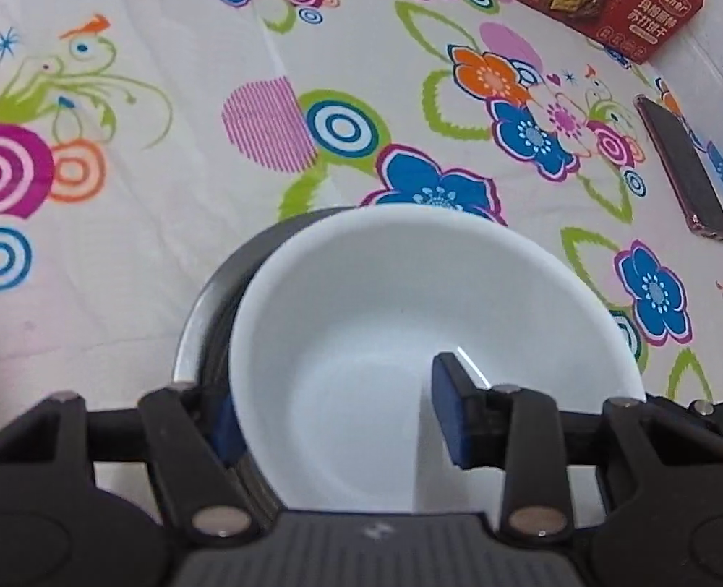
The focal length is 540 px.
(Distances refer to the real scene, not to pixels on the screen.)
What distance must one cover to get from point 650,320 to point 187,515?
0.327 m

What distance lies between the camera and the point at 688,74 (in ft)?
1.624

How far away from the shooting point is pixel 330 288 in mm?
157

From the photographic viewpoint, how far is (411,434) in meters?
0.167

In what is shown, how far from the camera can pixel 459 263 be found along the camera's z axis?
168 mm

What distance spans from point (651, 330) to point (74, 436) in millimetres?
329

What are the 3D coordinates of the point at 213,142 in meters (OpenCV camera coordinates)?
(-0.067, -0.067, 0.229)

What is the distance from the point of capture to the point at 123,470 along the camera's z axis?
15.4 cm

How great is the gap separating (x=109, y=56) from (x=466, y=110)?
215mm

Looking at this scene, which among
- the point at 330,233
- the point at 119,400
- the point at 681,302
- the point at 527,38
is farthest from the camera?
the point at 527,38

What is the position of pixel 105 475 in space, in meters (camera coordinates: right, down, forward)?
(-0.081, 0.059, 0.150)

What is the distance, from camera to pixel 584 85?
422mm

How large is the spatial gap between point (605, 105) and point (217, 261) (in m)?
0.381

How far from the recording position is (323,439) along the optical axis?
0.511ft

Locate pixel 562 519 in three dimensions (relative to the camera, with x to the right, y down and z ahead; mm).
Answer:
(26, 30, 63)

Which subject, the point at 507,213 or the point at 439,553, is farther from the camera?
the point at 507,213

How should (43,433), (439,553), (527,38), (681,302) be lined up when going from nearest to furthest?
1. (439,553)
2. (43,433)
3. (681,302)
4. (527,38)

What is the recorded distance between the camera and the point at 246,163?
232 mm

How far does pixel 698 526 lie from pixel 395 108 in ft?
0.900

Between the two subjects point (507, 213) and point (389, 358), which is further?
point (507, 213)

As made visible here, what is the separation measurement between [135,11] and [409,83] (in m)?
0.168

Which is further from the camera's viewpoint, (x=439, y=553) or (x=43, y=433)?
(x=43, y=433)

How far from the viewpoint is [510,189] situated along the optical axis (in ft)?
1.002
